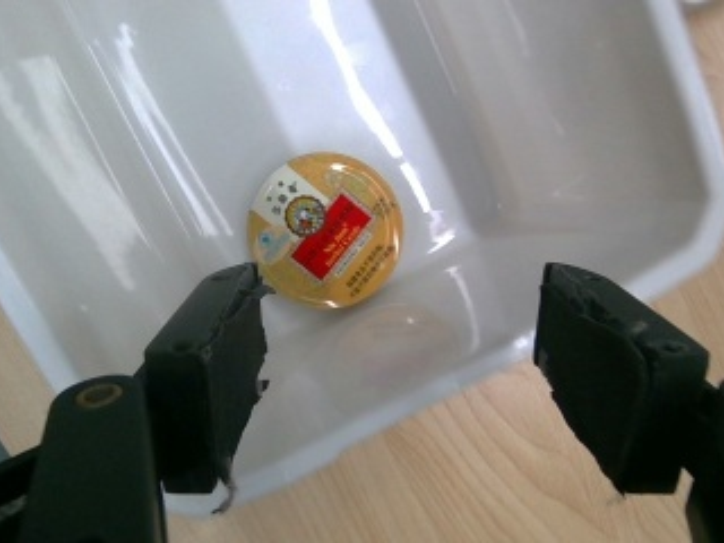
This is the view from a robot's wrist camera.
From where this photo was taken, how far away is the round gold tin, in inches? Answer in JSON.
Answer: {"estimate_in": 8.9}
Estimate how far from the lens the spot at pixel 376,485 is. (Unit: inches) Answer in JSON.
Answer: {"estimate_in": 10.4}
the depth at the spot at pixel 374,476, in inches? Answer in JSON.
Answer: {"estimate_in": 10.3}
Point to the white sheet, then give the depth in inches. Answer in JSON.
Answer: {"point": null, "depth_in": null}
